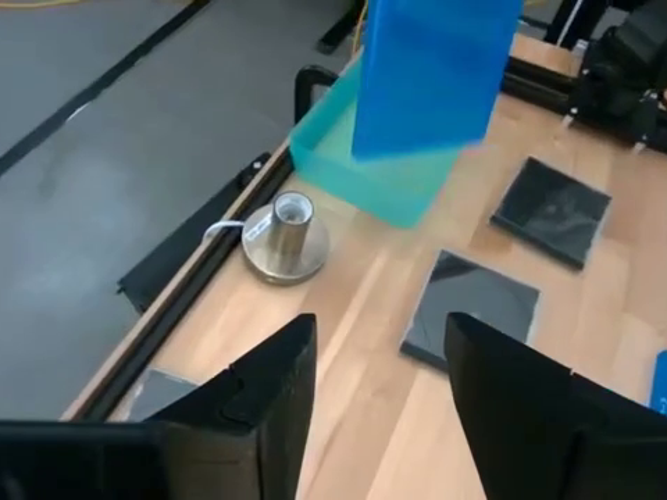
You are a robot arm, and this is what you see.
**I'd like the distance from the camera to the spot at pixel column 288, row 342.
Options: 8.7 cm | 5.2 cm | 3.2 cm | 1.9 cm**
8.7 cm

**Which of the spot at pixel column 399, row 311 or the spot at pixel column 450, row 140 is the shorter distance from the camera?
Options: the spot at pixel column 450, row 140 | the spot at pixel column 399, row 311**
the spot at pixel column 450, row 140

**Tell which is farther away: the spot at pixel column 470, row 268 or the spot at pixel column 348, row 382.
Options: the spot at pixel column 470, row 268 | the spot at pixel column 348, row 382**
the spot at pixel column 470, row 268

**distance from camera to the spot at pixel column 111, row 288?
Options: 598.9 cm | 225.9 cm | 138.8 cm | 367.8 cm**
138.8 cm

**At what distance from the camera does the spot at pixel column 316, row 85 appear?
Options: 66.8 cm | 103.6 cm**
66.8 cm

